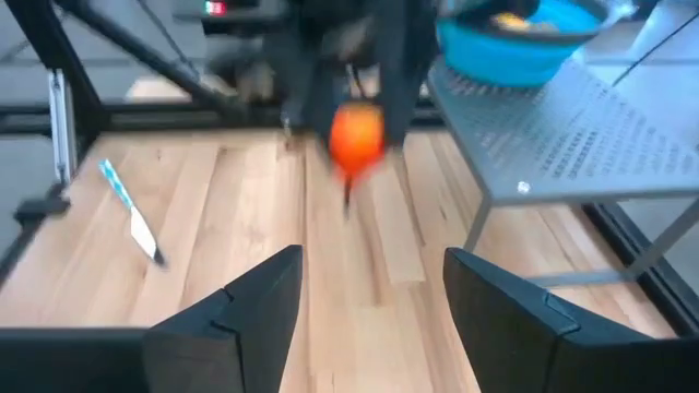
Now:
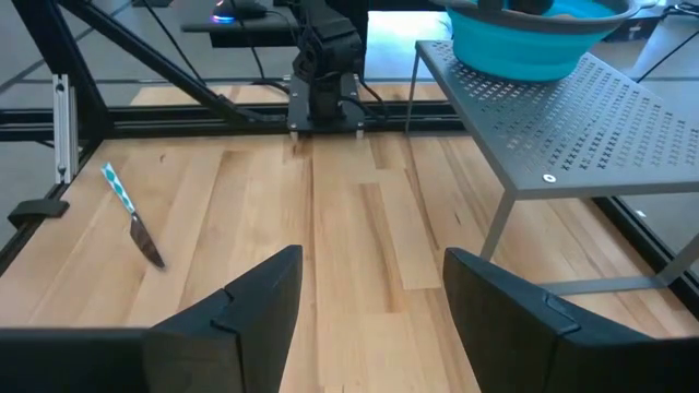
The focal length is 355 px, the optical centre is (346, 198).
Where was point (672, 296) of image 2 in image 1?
[638, 289]
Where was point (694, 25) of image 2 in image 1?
[694, 6]
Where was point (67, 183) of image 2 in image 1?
[67, 182]
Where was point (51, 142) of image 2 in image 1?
[49, 140]
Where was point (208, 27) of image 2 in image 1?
[200, 15]
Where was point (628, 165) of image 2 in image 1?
[599, 171]
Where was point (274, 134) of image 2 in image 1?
[268, 130]
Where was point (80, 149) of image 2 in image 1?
[77, 145]
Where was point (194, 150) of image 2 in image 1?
[190, 146]
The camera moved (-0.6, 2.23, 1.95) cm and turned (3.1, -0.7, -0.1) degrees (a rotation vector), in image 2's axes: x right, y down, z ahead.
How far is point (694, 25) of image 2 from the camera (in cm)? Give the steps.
In image 1: (694, 6)
Lens distortion: small
Without the rotation = (694, 6) rotated by (-3.1, 0.7, 0.1) degrees = (693, 29)
Shift in y = 29 − 25 = 4 px, too small to triangulate
Estimated depth ≈ 382.2 cm
